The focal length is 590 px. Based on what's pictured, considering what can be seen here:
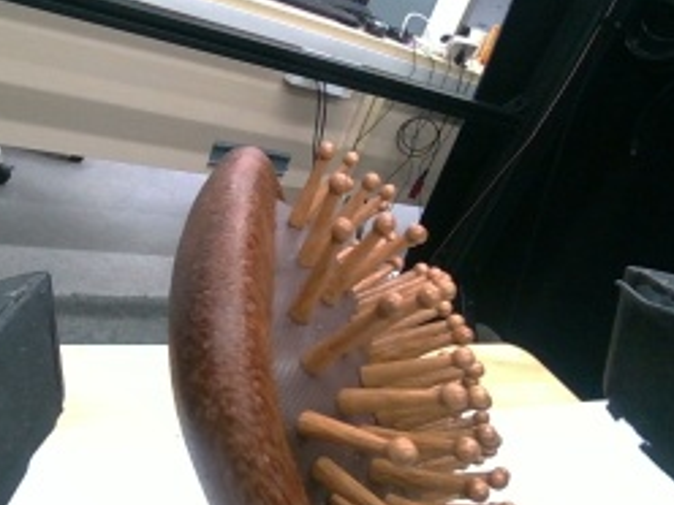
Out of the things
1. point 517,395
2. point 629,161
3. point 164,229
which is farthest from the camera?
point 164,229

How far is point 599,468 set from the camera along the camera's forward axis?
436mm

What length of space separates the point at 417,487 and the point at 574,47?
133.6cm

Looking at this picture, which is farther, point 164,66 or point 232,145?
point 232,145

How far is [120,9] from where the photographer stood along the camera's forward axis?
83.1 centimetres

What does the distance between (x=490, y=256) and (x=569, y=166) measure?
0.262 m

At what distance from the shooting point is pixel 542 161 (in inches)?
52.75

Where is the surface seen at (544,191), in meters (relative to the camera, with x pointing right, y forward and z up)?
(0.465, 1.391, 0.138)

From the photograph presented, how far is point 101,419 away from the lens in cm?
30.3

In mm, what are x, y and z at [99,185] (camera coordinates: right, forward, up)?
(-759, 1812, 213)

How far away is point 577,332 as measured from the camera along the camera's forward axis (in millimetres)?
1437

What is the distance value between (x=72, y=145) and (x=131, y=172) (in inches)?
30.26

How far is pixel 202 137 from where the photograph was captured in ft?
4.453

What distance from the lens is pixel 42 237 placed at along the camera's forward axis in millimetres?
1462

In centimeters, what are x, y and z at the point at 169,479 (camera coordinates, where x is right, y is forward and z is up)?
(-8.3, 28.4, -11.3)

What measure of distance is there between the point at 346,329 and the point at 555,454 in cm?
41.3

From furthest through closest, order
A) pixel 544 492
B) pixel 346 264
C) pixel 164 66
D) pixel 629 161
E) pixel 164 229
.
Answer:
pixel 164 229 > pixel 629 161 > pixel 164 66 > pixel 544 492 > pixel 346 264

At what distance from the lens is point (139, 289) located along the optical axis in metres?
1.440

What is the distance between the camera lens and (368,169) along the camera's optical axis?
5.312ft

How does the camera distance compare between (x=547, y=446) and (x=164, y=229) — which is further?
(x=164, y=229)

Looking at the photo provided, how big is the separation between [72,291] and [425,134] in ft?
3.279

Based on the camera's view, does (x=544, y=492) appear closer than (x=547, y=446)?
Yes

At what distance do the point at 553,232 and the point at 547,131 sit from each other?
26.9 centimetres
